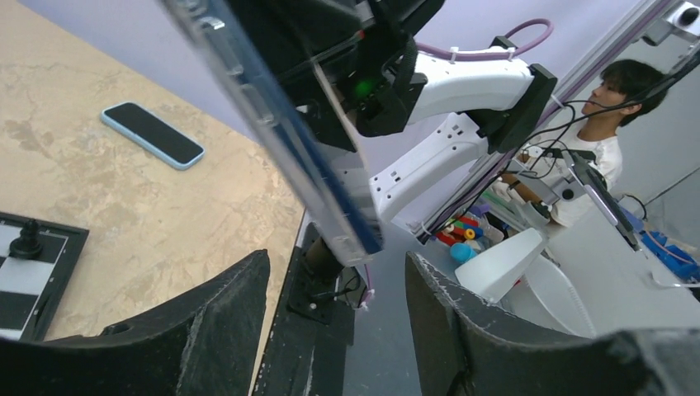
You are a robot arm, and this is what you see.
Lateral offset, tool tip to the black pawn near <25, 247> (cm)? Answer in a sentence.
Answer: Taken left-right from the claw, the black pawn near <25, 247> is located 30.8 cm left.
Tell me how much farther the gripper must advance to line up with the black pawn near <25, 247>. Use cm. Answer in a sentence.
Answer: Along the tool axis, the black pawn near <25, 247> sits beyond the tool tip by 11.1 cm.
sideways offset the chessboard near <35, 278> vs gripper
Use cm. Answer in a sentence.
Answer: The side offset from the fingertips to the chessboard near <35, 278> works out to 29.5 cm left.
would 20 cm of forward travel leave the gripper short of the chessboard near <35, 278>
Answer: No
